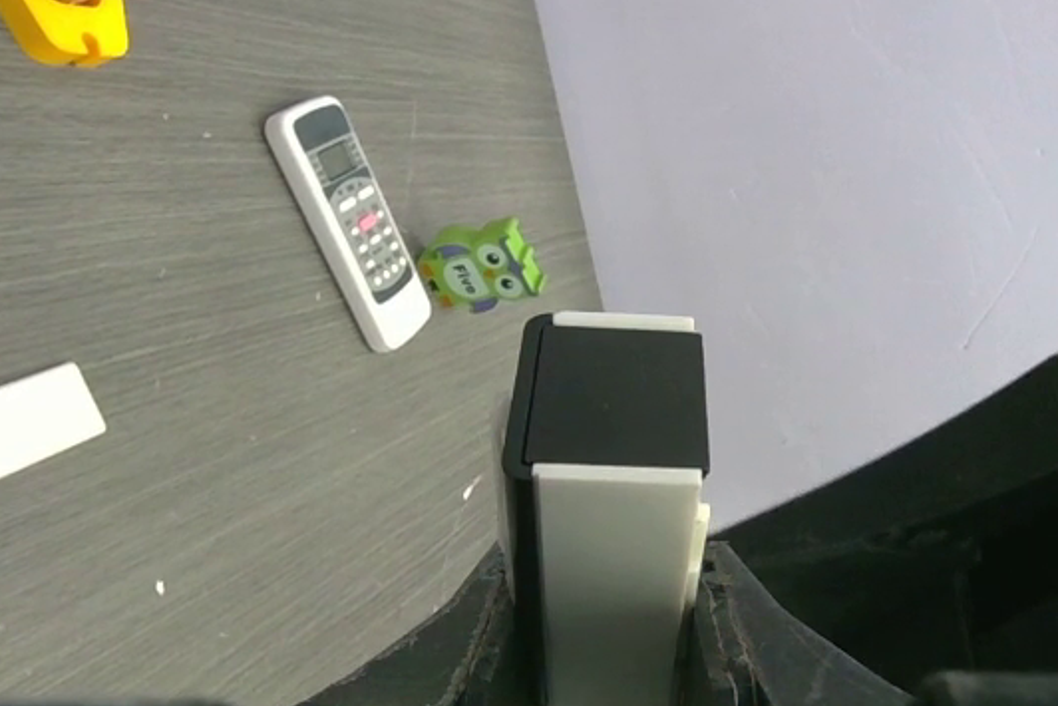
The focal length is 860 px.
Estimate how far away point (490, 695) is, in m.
0.082
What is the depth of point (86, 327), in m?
0.329
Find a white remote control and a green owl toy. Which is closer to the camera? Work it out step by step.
White remote control: pixel (349, 223), depth ≈ 45.4 cm
Green owl toy: pixel (482, 267), depth ≈ 52.7 cm
Depths: 45.4 < 52.7
Answer: white remote control
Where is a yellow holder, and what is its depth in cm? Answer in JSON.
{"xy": [50, 14], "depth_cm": 31.4}
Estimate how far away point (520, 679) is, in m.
0.107
